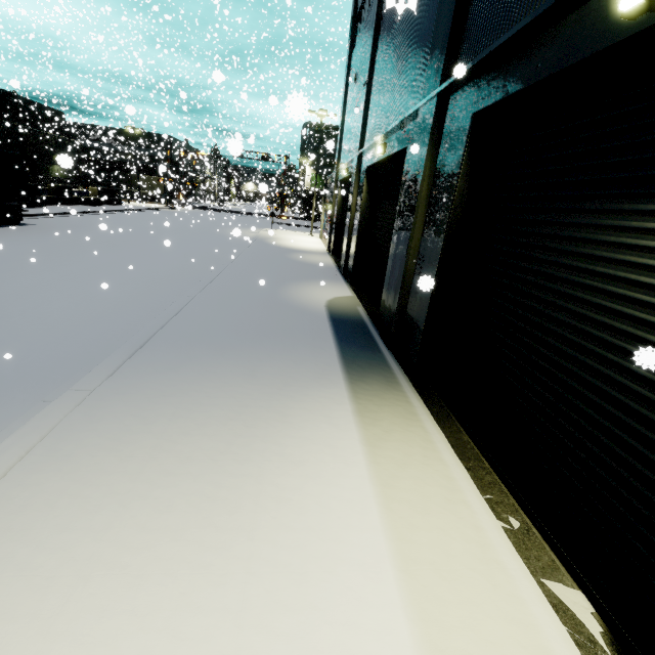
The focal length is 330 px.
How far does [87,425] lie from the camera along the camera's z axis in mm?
4059

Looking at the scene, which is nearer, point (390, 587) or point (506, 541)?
point (390, 587)

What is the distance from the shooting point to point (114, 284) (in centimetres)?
1059

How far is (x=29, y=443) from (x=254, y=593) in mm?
3054

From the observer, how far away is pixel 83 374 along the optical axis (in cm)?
543

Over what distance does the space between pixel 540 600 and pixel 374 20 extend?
1602 centimetres

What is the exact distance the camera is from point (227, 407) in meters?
4.69

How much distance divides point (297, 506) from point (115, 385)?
11.2 feet

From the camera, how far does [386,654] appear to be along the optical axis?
89.7 inches

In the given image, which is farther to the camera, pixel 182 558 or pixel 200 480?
pixel 200 480

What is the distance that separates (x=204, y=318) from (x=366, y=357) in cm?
401

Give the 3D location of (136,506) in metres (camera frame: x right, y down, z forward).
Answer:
(-1.81, 1.69, 3.11)

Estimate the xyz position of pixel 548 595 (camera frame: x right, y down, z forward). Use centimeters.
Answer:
(196, 237, 290)

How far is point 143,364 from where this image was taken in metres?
5.55

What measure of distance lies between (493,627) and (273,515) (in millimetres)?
1971

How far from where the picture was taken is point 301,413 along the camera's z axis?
4.75 m

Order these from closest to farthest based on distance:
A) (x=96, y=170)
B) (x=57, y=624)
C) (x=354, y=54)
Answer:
(x=57, y=624), (x=354, y=54), (x=96, y=170)

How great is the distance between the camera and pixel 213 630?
2293 mm

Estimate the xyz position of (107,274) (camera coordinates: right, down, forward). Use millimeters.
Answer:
(-7740, -1858, 11547)

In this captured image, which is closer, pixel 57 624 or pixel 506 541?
pixel 57 624

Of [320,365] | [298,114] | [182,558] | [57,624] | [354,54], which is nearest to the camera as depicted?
[298,114]

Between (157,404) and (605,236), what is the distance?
552 cm

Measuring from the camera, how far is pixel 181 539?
2.86 m
